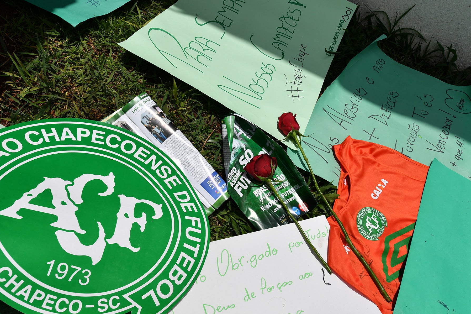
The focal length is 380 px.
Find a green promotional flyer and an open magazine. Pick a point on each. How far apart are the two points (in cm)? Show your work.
Green promotional flyer: pixel (253, 191), depth ≈ 81.1 cm
Open magazine: pixel (173, 147), depth ≈ 81.5 cm
Difference in the image plane ≈ 19.6 cm
Depth difference = 81.5 - 81.1 = 0.4 cm
Straight-line distance = √(difference in the image plane² + depth difference²) = √(19.6² + 0.4²) = 19.6 cm
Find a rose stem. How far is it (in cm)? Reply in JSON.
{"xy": [342, 227], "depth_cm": 80.6}
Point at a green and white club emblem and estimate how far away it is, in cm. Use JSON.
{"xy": [371, 223], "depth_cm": 82.7}
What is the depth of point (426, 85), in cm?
99.2
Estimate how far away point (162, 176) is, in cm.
72.0
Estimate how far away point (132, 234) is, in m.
0.669
